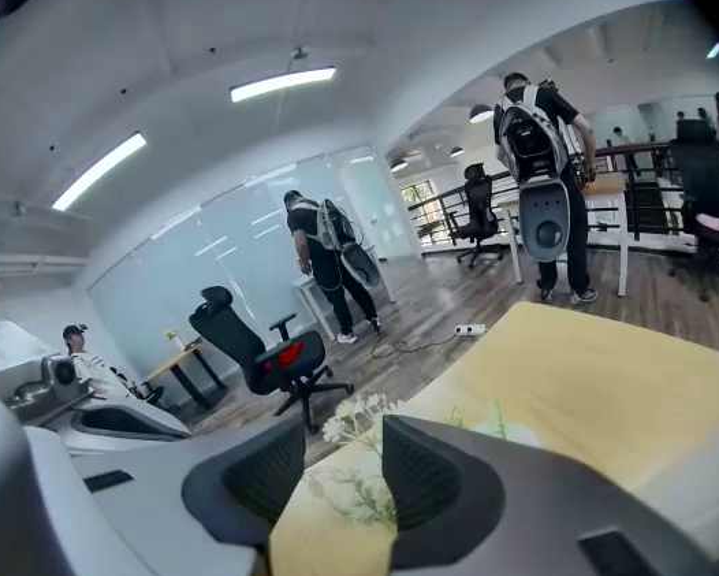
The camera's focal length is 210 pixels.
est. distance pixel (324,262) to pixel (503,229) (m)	2.96
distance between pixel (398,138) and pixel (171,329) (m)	5.02
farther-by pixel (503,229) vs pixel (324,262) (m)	1.00
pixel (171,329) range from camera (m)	2.45
